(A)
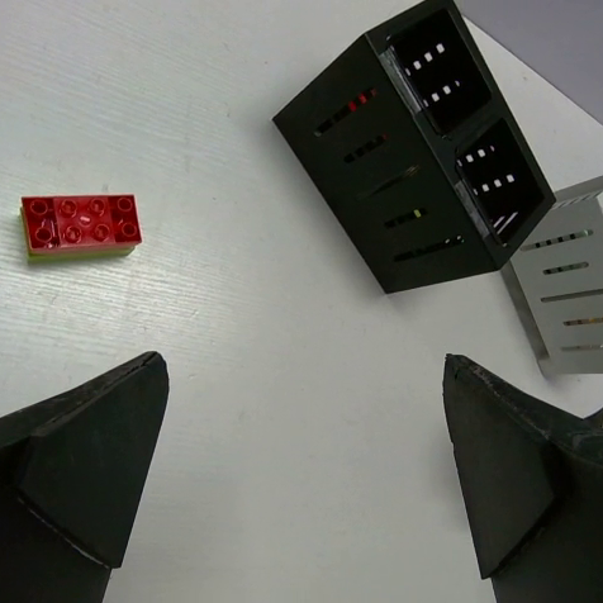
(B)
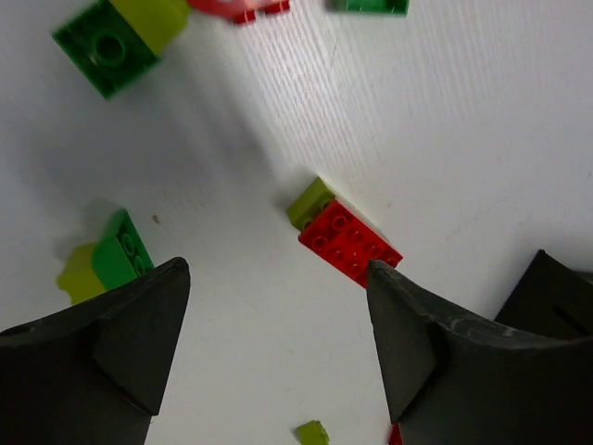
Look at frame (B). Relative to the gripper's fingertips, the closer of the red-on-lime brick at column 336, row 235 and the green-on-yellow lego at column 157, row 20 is the red-on-lime brick.
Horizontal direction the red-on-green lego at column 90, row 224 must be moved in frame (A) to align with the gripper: right.
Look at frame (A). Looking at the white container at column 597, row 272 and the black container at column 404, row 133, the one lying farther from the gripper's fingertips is the white container.
